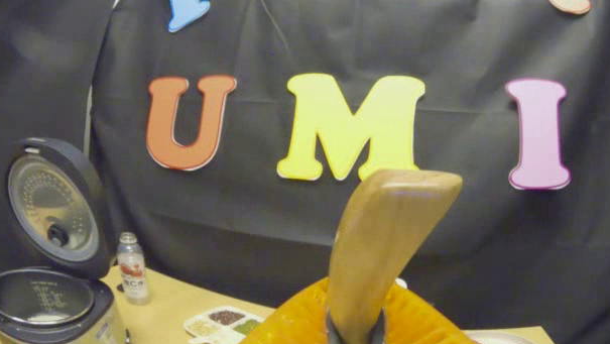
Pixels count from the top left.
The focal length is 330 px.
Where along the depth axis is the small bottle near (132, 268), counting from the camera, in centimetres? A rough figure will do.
64 cm.
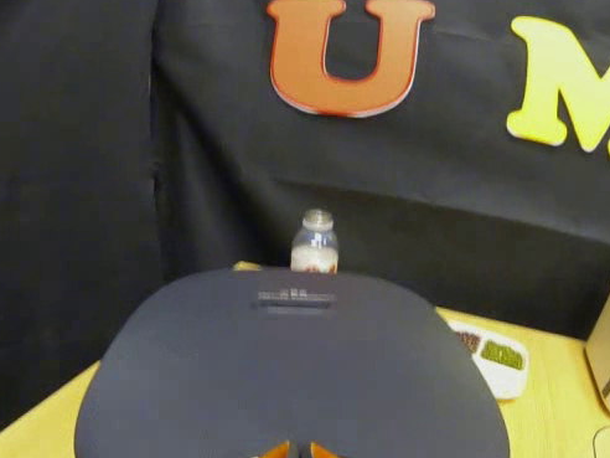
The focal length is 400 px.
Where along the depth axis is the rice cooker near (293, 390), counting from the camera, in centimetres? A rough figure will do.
17 cm.
